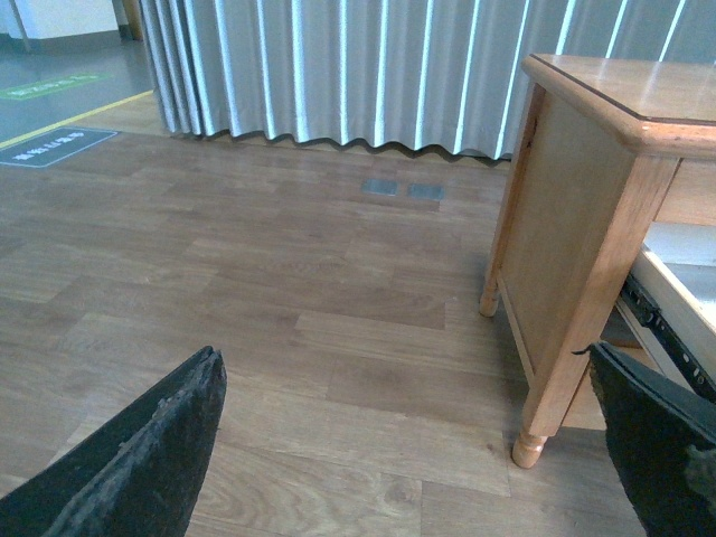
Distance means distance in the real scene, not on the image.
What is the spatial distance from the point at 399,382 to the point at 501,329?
0.277 m

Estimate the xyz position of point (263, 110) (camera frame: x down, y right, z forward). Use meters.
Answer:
(-0.681, -0.389, 1.835)

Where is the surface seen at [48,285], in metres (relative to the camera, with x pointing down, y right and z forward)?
(0.024, -0.708, 1.012)

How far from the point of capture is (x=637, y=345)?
49.9cm

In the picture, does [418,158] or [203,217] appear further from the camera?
[418,158]

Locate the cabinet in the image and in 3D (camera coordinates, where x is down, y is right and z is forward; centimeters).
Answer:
[582,214], at (-6.9, 25.3, 50.0)

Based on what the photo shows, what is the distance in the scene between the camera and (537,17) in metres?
1.486

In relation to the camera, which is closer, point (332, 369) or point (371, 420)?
point (371, 420)

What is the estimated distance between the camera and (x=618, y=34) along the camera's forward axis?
57.13 inches

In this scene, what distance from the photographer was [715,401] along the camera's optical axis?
32.8 centimetres

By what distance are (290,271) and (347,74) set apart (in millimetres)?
966

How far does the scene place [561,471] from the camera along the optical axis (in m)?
0.664

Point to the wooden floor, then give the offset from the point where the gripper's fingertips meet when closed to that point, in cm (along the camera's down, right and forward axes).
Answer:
(279,302), offset (4.2, -18.5, 89.2)

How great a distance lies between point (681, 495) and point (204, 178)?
65.46 inches

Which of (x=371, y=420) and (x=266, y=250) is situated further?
(x=266, y=250)

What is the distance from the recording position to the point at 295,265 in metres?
1.123

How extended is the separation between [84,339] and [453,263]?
857 mm

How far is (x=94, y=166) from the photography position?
1636mm

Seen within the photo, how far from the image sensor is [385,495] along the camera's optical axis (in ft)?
2.050
